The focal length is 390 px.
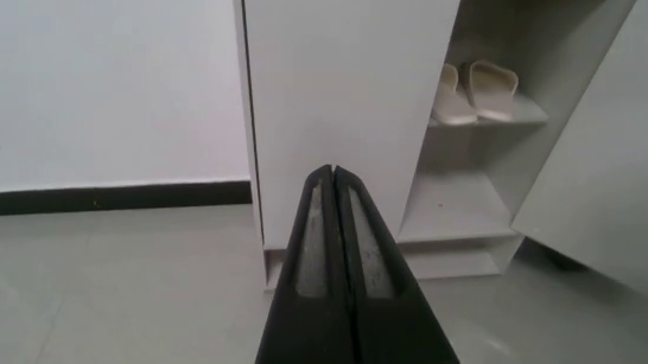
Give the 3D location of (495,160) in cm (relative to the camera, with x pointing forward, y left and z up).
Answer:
(75.0, -32.1, 4.0)

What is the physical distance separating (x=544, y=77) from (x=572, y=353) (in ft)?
1.508

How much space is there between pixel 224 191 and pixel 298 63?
0.465 m

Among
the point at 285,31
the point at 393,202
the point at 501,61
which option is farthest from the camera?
the point at 501,61

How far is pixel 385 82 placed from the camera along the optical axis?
17.86 inches

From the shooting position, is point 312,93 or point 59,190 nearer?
point 312,93

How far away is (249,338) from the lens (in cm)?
63.6

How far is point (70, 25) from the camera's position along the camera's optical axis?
0.587 m

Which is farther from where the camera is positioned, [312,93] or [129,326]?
[129,326]

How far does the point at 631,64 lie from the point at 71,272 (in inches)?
36.53

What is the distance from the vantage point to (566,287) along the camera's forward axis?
29.87 inches

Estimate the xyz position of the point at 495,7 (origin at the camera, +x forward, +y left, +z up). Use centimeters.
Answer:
(67.0, -28.4, 29.0)

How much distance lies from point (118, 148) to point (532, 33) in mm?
751

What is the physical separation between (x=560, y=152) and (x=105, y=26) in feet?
2.331

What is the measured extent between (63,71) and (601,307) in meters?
1.041

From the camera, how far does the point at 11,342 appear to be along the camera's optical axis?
60.7 cm

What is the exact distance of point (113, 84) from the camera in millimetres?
652

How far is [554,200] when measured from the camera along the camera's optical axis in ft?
2.011

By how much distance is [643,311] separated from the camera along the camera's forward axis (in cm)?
73.4

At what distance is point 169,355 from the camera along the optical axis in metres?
0.609

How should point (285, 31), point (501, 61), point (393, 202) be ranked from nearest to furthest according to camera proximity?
1. point (285, 31)
2. point (393, 202)
3. point (501, 61)

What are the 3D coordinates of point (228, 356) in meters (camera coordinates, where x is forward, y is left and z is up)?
(0.615, 0.158, -0.286)

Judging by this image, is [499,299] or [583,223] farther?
[499,299]
